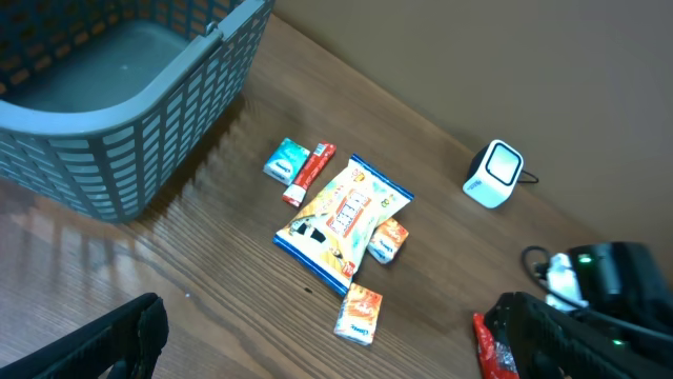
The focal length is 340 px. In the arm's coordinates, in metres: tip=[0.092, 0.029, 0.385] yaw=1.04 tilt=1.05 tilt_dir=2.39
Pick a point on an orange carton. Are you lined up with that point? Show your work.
Orange carton: pixel (361, 306)
Going straight down, the gripper lands at: (214, 375)
Error right in the image ≈ 0.187 m
Error up in the image ≈ 0.094 m
Image right, in the arm's axes = (cos(yaw), sin(yaw)) = (cos(1.04), sin(1.04)) = (0.506, 0.862)
Image up, in the arm's axes = (-sin(yaw), cos(yaw)) = (-0.862, 0.506)
Move = error right × image right + error up × image up = 0.187 × (0.506, 0.862) + 0.094 × (-0.862, 0.506) = (0.014, 0.209) m
New position = tip + move = (0.092, 0.029) + (0.014, 0.209) = (0.106, 0.238) m
Distance to move = √(0.014² + 0.209²) = 0.209 m
Lined up (within 0.02 m)? 0.209 ≥ 0.02, so no
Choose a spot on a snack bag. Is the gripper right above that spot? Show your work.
Snack bag: pixel (326, 236)
Going straight down, the gripper lands at: (214, 375)
Error right in the image ≈ 0.131 m
Error up in the image ≈ 0.198 m
Image right, in the arm's axes = (cos(yaw), sin(yaw)) = (cos(1.04), sin(1.04)) = (0.506, 0.862)
Image up, in the arm's axes = (-sin(yaw), cos(yaw)) = (-0.862, 0.506)
Move = error right × image right + error up × image up = 0.131 × (0.506, 0.862) + 0.198 × (-0.862, 0.506) = (-0.104, 0.213) m
New position = tip + move = (0.092, 0.029) + (-0.104, 0.213) = (-0.012, 0.242) m
Distance to move = √((-0.104)² + 0.213²) = 0.237 m
Lined up (within 0.02 m)? 0.237 ≥ 0.02, so no
